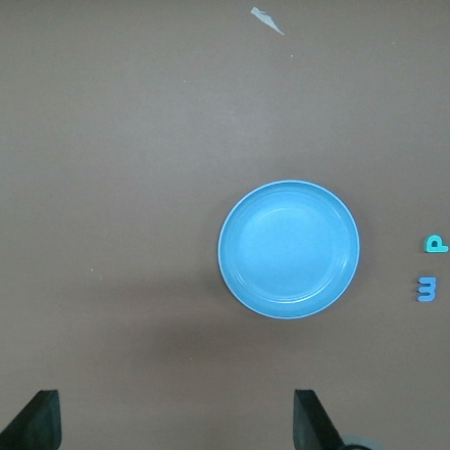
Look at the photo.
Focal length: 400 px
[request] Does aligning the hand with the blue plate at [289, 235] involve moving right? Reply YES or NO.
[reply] YES
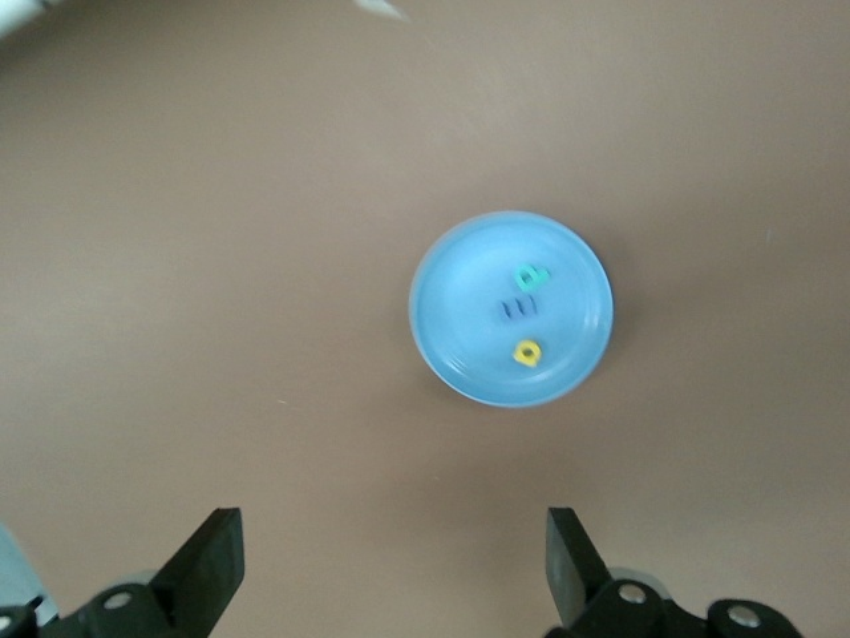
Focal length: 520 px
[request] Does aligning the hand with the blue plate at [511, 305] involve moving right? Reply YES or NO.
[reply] YES
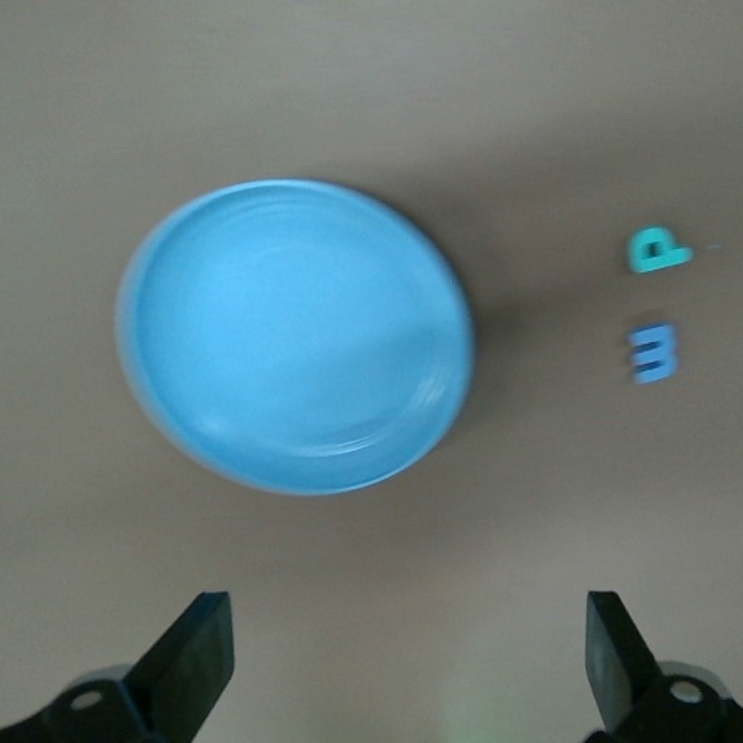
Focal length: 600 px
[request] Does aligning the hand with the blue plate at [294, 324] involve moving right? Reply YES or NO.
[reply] NO
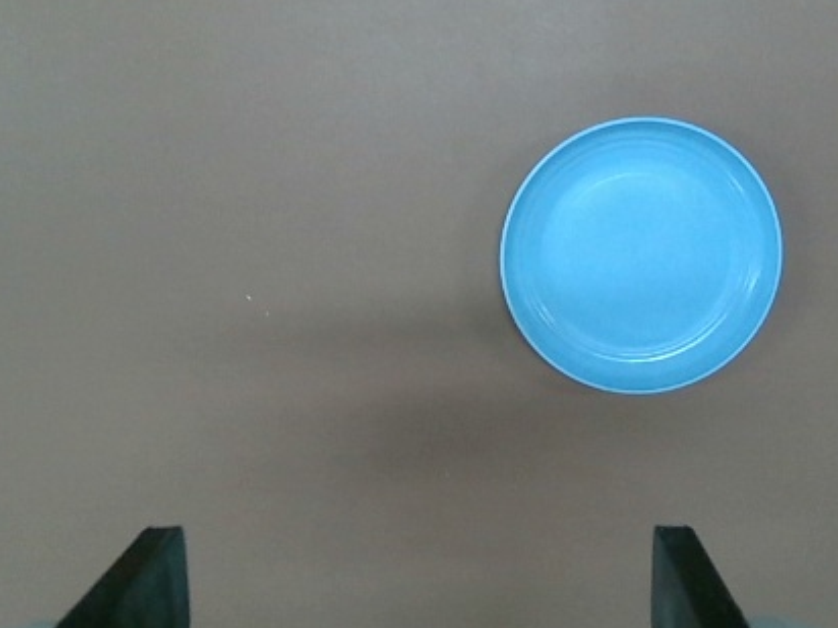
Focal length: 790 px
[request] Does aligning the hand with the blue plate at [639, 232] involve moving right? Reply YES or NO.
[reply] YES
